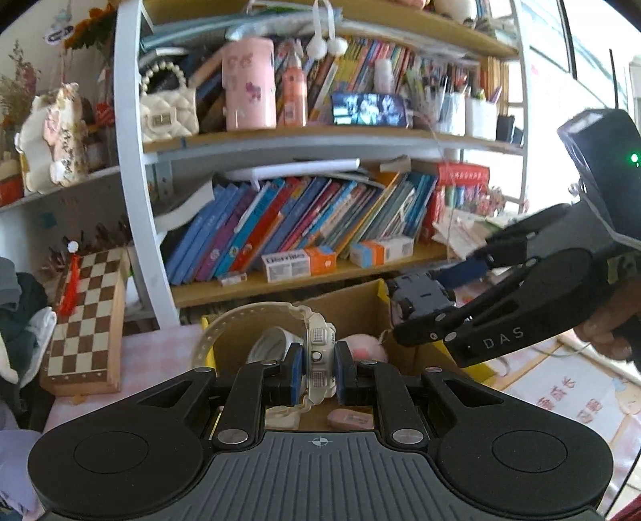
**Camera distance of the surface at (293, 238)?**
About 0.626 m

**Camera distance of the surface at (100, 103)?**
About 0.397 m

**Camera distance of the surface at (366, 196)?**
About 0.651 m

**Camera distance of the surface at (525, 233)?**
About 0.181 m

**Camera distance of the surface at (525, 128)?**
About 0.619 m

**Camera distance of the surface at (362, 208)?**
About 0.657 m

